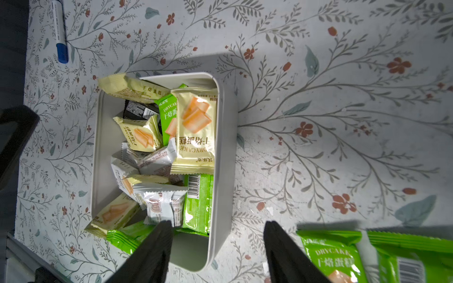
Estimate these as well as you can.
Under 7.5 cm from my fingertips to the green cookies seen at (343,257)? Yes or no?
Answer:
No.
